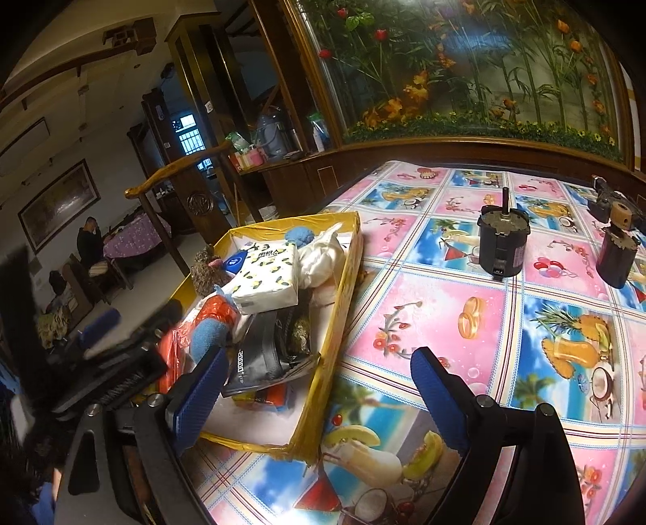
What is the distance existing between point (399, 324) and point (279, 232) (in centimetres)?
25.2

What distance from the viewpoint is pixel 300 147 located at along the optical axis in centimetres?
154.1

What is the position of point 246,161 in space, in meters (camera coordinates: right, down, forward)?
(-0.580, -0.955, 1.791)

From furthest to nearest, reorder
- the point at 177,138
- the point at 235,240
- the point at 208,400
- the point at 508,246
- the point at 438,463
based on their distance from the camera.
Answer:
the point at 177,138 → the point at 235,240 → the point at 508,246 → the point at 438,463 → the point at 208,400

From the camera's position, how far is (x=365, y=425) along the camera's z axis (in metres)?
0.155

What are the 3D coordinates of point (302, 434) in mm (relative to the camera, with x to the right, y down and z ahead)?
(-10, 92, 126)

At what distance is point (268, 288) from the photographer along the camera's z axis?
192mm

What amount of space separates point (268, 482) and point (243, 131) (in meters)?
2.387

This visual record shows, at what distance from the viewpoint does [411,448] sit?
0.423 ft

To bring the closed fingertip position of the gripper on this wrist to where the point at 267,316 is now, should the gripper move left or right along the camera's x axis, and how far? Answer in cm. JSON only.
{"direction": "left", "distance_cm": 4.3}

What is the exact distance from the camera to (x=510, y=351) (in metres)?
0.153

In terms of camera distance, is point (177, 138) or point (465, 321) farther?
point (177, 138)

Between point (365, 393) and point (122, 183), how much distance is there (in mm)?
5065

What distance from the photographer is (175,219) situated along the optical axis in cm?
348.8

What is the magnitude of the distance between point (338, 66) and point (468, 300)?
156.3cm

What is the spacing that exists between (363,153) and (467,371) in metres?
1.418

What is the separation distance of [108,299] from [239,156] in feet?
9.601

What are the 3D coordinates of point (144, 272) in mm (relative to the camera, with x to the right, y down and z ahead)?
(-2599, -95, 3040)

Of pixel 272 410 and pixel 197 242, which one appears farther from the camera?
pixel 197 242

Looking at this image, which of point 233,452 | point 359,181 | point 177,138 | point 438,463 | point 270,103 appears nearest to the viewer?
point 438,463

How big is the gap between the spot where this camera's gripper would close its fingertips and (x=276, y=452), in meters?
0.070

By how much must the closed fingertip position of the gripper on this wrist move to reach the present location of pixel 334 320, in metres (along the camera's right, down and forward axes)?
(0.012, -0.004, 0.065)

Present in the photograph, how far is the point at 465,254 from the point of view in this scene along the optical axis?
26.6 cm

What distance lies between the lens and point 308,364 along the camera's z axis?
0.506ft

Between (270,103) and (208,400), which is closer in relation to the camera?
(208,400)

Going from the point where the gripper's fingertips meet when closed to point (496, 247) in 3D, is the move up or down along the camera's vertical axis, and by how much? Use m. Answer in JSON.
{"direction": "up", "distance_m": 0.069}

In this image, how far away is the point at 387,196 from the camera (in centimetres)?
47.2
